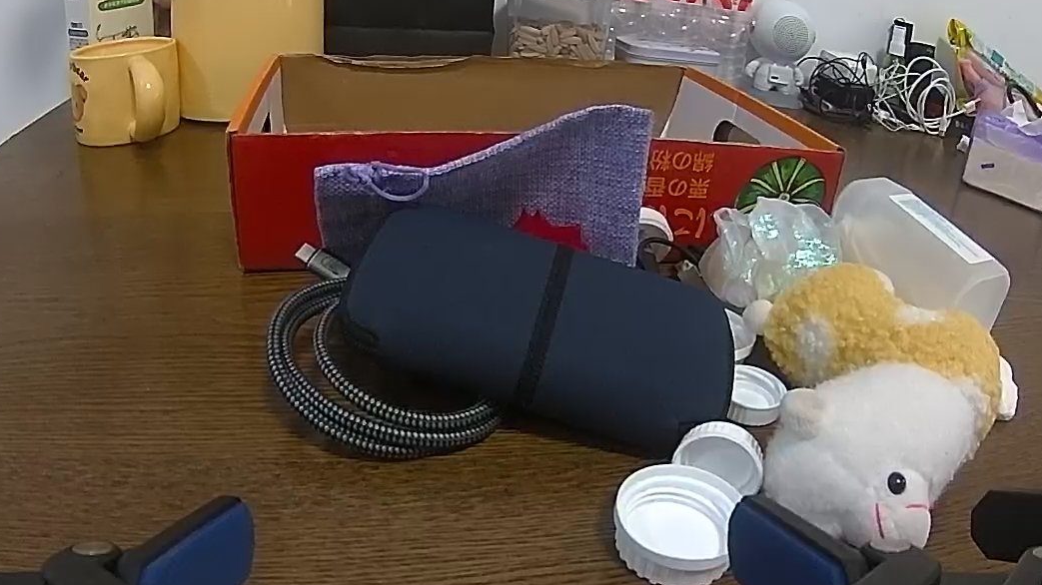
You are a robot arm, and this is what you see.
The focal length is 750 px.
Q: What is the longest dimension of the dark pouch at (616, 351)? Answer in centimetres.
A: 14.0 cm
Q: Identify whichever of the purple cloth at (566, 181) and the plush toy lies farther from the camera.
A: the purple cloth
